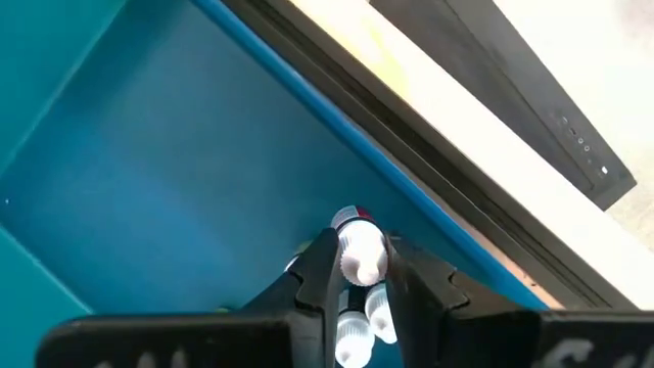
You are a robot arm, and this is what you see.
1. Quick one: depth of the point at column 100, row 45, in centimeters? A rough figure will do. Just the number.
17
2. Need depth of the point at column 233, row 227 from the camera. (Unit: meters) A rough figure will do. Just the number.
0.17
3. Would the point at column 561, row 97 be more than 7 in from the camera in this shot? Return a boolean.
true
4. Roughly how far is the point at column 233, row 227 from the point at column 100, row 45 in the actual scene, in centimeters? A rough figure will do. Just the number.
12
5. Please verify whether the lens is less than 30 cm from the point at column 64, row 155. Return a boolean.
true
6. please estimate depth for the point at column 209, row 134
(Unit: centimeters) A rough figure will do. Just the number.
17
